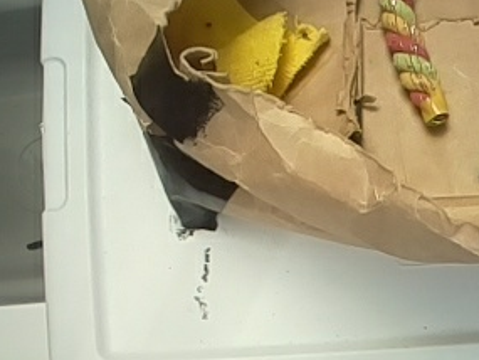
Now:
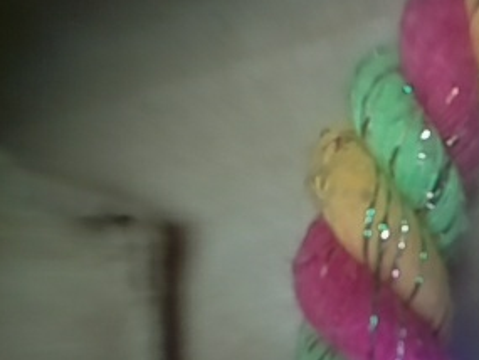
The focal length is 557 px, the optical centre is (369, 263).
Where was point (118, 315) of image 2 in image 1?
out of view
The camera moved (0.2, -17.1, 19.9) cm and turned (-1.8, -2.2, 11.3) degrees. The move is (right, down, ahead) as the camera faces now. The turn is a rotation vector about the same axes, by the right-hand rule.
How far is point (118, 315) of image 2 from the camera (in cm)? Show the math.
In image 1: out of view, so can't triangulate
Estimated depth: about 8.2 cm
